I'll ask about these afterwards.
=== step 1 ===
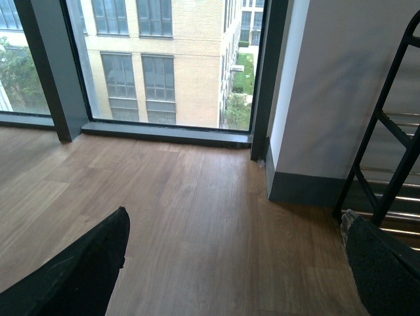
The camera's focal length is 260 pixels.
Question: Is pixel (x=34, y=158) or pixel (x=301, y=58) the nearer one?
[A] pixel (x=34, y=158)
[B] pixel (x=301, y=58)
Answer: B

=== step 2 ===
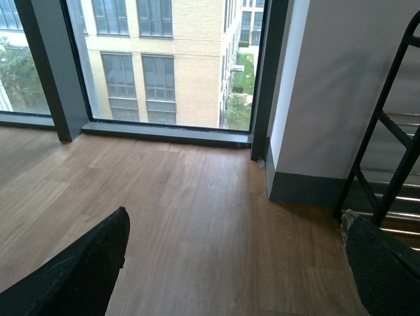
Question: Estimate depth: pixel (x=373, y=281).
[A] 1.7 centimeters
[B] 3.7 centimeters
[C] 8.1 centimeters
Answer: C

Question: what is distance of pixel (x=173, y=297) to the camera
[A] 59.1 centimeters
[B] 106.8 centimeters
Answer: A

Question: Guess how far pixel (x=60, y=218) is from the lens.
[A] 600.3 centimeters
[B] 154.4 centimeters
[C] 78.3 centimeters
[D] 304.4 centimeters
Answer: C

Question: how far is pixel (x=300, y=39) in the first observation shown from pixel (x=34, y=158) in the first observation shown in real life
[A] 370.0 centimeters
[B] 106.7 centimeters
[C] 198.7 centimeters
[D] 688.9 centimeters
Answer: B

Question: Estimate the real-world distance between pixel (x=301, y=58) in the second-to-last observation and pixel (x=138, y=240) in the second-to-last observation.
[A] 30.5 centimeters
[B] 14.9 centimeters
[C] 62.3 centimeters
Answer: C

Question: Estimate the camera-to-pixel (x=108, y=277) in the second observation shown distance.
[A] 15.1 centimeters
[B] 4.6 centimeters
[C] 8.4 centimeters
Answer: C

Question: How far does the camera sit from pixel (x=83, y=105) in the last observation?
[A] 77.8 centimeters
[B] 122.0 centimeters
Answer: B

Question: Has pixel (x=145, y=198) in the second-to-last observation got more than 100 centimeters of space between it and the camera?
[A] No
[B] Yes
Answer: A

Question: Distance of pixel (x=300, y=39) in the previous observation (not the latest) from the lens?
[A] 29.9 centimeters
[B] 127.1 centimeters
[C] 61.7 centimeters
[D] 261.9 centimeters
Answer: C

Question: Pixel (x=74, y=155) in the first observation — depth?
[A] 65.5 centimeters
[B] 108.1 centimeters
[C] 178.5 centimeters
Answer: B

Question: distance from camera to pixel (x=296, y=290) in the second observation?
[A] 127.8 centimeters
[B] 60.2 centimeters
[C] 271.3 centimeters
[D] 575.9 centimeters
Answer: B

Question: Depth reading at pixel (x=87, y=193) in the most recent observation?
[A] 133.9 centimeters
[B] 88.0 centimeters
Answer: B

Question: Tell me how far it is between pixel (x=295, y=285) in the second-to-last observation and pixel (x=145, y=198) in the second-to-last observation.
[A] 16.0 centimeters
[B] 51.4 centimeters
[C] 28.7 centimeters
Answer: B

